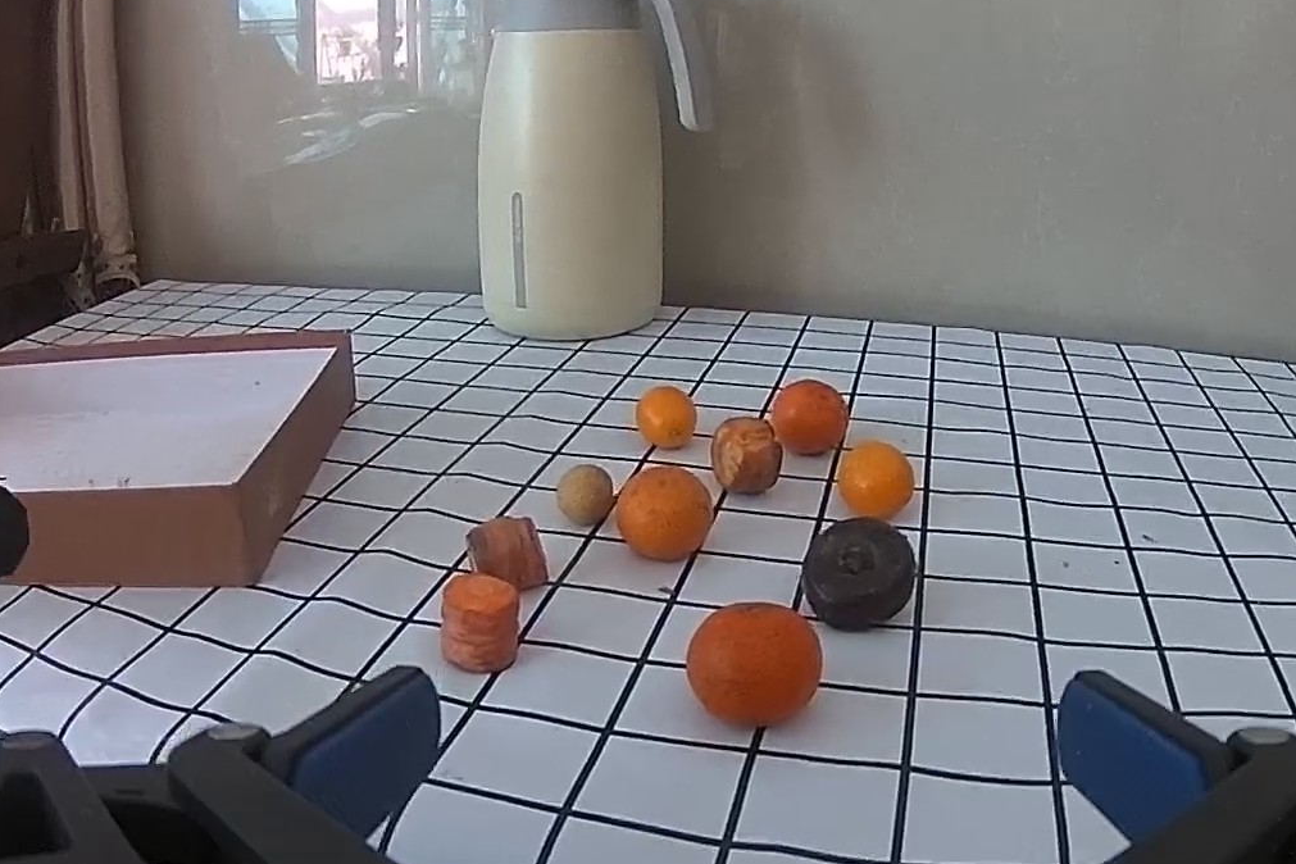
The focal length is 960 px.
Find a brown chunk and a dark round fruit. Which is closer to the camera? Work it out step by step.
Brown chunk: pixel (746, 453), depth ≈ 44.3 cm
Dark round fruit: pixel (860, 571), depth ≈ 35.2 cm
Compare the depths: 35.2 < 44.3
Closer to the camera: dark round fruit
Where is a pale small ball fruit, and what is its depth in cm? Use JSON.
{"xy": [582, 492], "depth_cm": 41.7}
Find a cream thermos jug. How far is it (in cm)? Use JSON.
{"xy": [569, 150], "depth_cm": 61.3}
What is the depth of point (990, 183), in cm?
69.7
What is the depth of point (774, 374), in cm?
61.4
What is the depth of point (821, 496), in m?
0.459
